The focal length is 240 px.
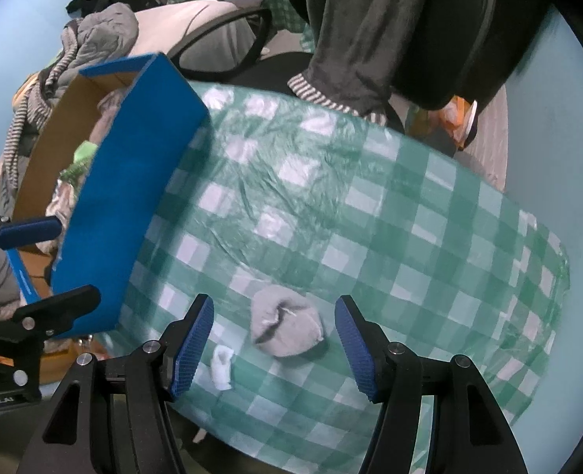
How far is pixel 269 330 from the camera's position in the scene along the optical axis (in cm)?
16.9

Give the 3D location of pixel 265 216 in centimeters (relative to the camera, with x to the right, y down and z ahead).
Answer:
(-2.5, -2.0, 23.2)

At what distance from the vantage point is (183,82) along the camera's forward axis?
19.9 cm

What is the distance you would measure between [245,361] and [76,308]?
0.556ft

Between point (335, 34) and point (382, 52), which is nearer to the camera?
point (382, 52)

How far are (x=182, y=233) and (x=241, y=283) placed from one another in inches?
3.40

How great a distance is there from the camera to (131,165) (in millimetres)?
188

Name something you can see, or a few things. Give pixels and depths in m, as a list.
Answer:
- grey rolled sock (286, 322): 0.174 m
- small white scrap (223, 367): 0.203 m
- green checked tablecloth (362, 205): 0.221 m

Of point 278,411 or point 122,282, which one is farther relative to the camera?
point 122,282

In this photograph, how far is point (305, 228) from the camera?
22.5cm

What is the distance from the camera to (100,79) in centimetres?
21.6

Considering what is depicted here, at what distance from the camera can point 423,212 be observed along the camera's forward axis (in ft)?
0.694

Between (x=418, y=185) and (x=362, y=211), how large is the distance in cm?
6.6

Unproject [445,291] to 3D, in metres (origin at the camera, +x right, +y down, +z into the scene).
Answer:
(0.150, 0.052, 0.198)

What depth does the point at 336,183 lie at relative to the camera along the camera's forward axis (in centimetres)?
22.7

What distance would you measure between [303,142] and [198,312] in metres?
0.199

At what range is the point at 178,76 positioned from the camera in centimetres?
18.8
